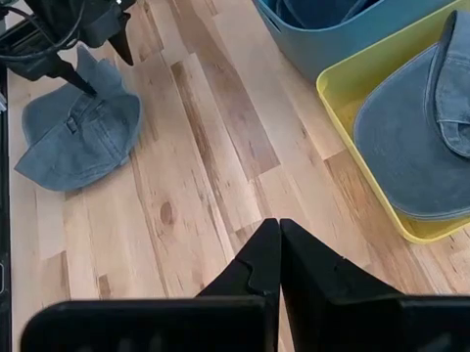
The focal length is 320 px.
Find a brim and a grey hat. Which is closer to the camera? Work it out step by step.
Brim: pixel (439, 187), depth ≈ 28.8 cm
Grey hat: pixel (80, 127), depth ≈ 48.3 cm
Compare the depths: 28.8 < 48.3
Closer to the camera: brim
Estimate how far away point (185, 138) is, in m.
0.43
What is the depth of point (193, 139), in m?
0.42
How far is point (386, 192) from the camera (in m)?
0.31
